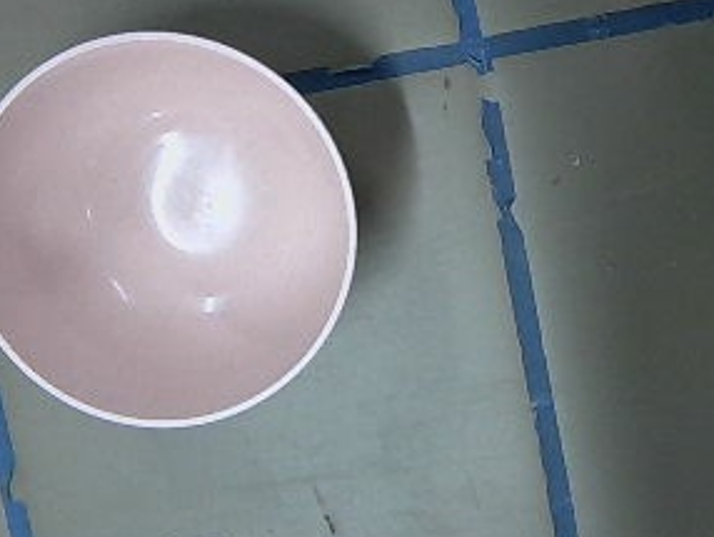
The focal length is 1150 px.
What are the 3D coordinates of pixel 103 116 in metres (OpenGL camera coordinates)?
(-0.101, 0.062, -0.473)

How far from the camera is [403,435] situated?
1.694ft

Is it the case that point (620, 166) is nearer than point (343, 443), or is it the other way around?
point (620, 166)

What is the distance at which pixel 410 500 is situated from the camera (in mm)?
522

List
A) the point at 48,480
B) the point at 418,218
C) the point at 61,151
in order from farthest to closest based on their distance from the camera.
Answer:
1. the point at 48,480
2. the point at 418,218
3. the point at 61,151

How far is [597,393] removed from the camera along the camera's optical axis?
0.500m

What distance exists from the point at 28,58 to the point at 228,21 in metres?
0.087

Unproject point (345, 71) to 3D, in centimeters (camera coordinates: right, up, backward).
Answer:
(-0.5, 8.4, -48.8)

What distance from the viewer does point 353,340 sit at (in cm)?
51.1

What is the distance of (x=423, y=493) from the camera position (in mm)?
520

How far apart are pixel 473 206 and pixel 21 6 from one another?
0.210m

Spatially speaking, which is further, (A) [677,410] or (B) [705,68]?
(A) [677,410]

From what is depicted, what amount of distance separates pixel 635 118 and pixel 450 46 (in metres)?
0.084

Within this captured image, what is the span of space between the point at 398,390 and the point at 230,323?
78mm

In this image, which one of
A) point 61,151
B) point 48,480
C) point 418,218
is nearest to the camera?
point 61,151

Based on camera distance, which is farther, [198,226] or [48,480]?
[48,480]

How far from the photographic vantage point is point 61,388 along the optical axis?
0.471 metres

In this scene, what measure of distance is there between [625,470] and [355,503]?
11.9 centimetres

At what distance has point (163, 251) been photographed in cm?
50.6

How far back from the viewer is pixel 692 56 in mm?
465

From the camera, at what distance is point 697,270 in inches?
19.03

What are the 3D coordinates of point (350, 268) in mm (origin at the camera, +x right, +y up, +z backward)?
(-2, 0, -441)
